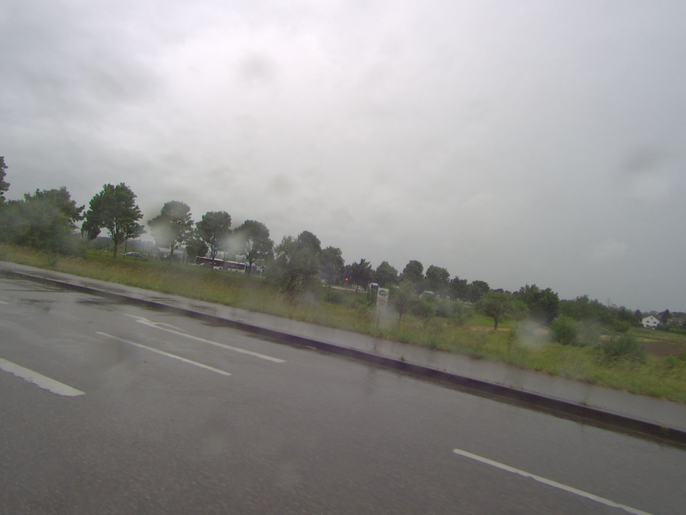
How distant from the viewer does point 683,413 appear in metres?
6.81

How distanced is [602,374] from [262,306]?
8.95 metres

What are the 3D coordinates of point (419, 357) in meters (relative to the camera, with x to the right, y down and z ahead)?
(1.58, 1.99, 8.69)

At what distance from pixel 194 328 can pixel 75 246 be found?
1642 inches

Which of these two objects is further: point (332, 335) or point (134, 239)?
point (134, 239)

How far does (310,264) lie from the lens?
4497 cm

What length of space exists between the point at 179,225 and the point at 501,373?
6155 cm

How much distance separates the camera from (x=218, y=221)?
231 ft

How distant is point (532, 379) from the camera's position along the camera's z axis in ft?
26.1

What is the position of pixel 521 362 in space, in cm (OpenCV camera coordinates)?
(382, 216, 908)

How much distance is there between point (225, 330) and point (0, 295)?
5377mm

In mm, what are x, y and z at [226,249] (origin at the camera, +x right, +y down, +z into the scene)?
(-20369, -1306, 73572)

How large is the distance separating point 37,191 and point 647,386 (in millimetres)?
60441

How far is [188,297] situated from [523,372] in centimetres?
997

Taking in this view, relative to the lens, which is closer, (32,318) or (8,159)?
(32,318)

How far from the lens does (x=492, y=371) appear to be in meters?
8.23

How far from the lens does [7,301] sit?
8.81 metres

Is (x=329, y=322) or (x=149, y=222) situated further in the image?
(x=149, y=222)

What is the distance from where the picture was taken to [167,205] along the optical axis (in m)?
64.2

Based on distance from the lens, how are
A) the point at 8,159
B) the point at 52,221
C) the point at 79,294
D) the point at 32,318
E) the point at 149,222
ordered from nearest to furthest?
the point at 32,318, the point at 79,294, the point at 52,221, the point at 8,159, the point at 149,222

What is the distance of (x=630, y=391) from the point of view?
7889mm

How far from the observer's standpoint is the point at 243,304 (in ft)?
43.2

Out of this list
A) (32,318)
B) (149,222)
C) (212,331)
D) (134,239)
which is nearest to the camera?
(32,318)
